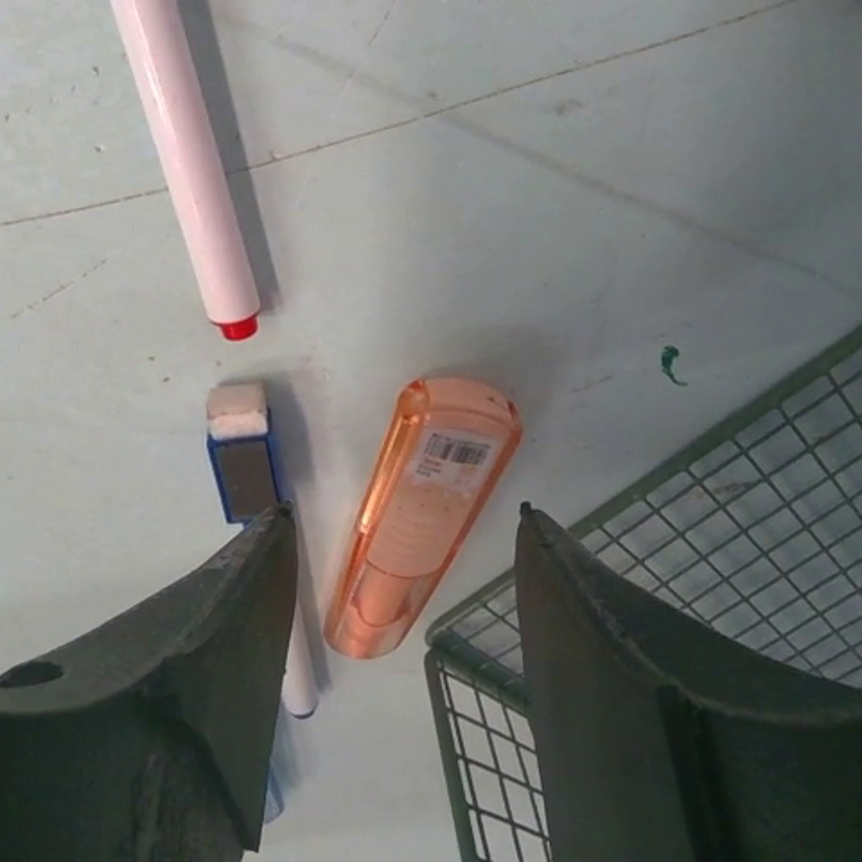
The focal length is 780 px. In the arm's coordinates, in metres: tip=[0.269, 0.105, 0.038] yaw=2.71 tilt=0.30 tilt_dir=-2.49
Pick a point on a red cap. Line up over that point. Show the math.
Red cap: at (239, 331)
Going straight down, the gripper lands at: (390, 457)
Gap right in the image ≈ -0.028 m
Gap up in the image ≈ 0.031 m
Image right, in the arm's axes = (cos(yaw), sin(yaw)) = (cos(2.71), sin(2.71)) = (-0.908, 0.418)
Image up, in the arm's axes = (-sin(yaw), cos(yaw)) = (-0.418, -0.908)
Move = gap right × image right + gap up × image up = -0.028 × (-0.908, 0.418) + 0.031 × (-0.418, -0.908) = (0.012, -0.040) m
New position = tip + move = (0.269, 0.105) + (0.012, -0.040) = (0.281, 0.065) m
Length of the move = √(0.012² + (-0.040)²) = 0.042 m
Lined up already (within 0.02 m)? 0.042 ≥ 0.02, so no
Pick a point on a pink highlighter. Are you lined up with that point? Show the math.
Pink highlighter: at (175, 81)
Going straight down, the gripper lands at: (390, 457)
Gap right in the image ≈ -0.032 m
Gap up in the image ≈ 0.075 m
Image right, in the arm's axes = (cos(yaw), sin(yaw)) = (cos(2.71), sin(2.71)) = (-0.908, 0.418)
Image up, in the arm's axes = (-sin(yaw), cos(yaw)) = (-0.418, -0.908)
Move = gap right × image right + gap up × image up = -0.032 × (-0.908, 0.418) + 0.075 × (-0.418, -0.908) = (-0.002, -0.081) m
New position = tip + move = (0.269, 0.105) + (-0.002, -0.081) = (0.267, 0.024) m
Length of the move = √((-0.002)² + (-0.081)²) = 0.081 m
Lined up (within 0.02 m)? 0.081 ≥ 0.02, so no
